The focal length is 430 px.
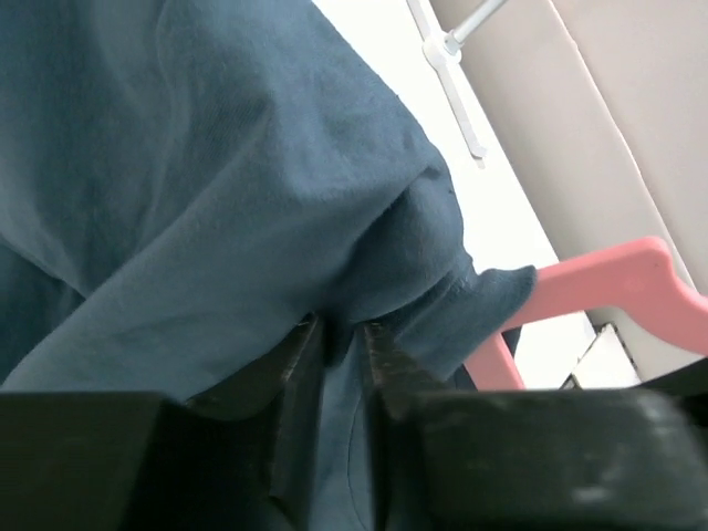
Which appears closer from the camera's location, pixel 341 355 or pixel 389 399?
pixel 389 399

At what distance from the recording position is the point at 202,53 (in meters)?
0.10

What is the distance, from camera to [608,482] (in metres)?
0.03

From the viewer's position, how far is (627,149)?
25.40 inches

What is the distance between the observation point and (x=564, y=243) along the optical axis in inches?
29.32

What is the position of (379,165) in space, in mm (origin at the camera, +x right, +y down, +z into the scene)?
(6, -28, 115)

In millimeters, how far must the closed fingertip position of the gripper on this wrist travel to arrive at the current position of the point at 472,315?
45

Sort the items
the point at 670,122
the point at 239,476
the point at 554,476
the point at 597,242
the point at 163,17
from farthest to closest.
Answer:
1. the point at 597,242
2. the point at 670,122
3. the point at 163,17
4. the point at 239,476
5. the point at 554,476

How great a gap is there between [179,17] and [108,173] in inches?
2.07

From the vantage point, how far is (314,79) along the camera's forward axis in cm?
11.3

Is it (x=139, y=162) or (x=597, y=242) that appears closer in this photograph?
(x=139, y=162)

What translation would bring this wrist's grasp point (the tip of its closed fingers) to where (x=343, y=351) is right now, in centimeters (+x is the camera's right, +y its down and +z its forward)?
(0.1, 0.9, -0.9)

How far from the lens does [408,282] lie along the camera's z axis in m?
0.12

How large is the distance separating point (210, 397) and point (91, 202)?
0.09 m

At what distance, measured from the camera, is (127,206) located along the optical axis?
0.13m

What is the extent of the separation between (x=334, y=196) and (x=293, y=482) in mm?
65

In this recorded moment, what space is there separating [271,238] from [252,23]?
5.3 centimetres

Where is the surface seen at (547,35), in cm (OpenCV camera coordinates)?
(29.7, -36.9, 67.1)

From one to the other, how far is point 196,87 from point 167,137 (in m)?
0.02

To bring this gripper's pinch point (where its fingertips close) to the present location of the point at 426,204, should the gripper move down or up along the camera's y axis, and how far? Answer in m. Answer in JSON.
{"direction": "up", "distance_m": 0.035}

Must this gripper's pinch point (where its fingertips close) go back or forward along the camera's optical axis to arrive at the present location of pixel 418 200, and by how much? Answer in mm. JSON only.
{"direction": "back", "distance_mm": 30}

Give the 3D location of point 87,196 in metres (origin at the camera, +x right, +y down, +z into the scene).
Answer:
(-0.084, -0.023, 0.133)

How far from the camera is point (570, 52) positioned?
0.66 metres

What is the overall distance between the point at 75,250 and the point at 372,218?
0.323 ft

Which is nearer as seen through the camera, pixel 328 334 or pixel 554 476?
pixel 554 476

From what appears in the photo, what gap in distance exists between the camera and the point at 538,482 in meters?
0.03

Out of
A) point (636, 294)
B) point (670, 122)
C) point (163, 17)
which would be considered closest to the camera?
point (163, 17)
